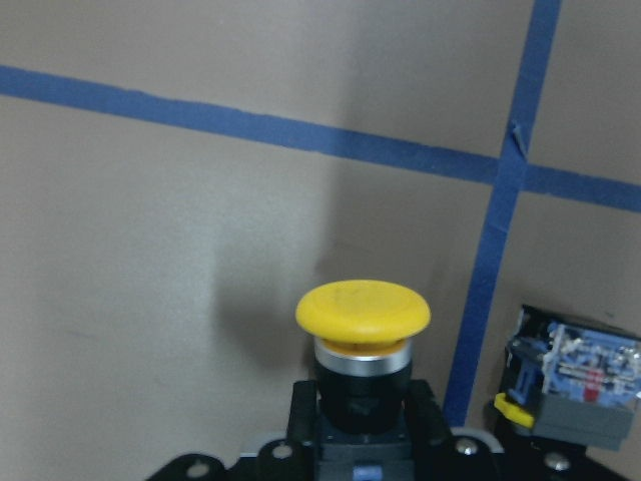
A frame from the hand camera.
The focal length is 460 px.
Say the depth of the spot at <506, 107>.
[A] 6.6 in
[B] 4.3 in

A

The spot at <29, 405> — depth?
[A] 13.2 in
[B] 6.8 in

B

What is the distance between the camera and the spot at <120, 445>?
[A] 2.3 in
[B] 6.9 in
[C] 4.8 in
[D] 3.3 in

B

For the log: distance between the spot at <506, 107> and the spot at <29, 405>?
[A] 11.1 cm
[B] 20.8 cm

B

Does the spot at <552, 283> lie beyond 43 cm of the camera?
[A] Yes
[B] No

B

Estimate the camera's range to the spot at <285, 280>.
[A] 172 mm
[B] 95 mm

A

